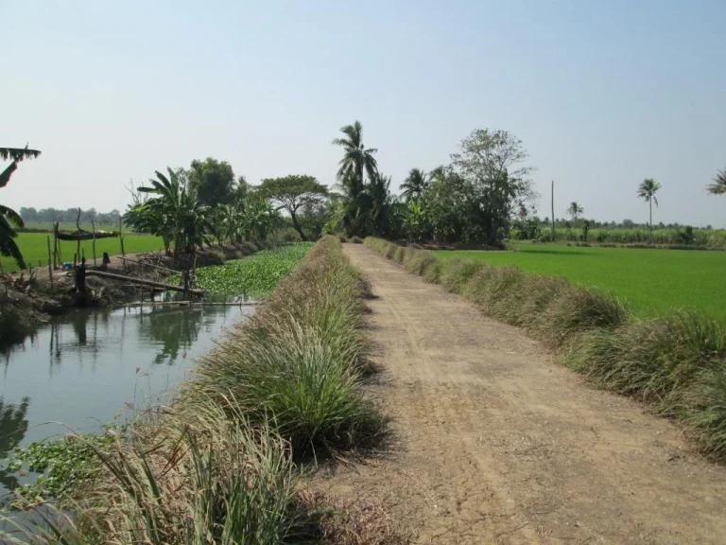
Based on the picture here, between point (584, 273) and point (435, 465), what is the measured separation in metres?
21.2

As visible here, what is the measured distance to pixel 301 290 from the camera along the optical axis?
12133 millimetres

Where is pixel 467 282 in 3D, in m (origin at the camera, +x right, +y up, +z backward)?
(3.20, -0.30, -18.61)

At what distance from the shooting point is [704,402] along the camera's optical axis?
5.98 m

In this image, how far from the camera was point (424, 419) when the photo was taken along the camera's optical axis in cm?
663

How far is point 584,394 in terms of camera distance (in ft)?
25.2

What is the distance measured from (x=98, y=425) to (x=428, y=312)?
8.72m

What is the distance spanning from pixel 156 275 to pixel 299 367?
938 inches

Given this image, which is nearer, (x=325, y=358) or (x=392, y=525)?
(x=392, y=525)

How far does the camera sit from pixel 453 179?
6303cm

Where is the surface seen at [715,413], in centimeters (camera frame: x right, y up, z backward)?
(325, -130, -561)

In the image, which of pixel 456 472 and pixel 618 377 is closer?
pixel 456 472

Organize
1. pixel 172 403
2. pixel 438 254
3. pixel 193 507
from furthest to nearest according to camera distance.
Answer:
pixel 438 254 → pixel 172 403 → pixel 193 507

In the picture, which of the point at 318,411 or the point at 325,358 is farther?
the point at 325,358

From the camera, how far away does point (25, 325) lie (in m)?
16.6

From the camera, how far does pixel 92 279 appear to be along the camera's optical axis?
2266 cm

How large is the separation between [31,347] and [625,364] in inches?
529

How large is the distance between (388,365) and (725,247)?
215 ft

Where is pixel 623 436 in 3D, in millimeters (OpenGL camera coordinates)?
(2634, -1659, -6141)

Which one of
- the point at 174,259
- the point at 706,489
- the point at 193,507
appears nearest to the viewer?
the point at 193,507

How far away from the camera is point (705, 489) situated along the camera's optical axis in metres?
4.87

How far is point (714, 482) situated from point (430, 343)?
20.6 ft

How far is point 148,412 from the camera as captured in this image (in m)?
4.65
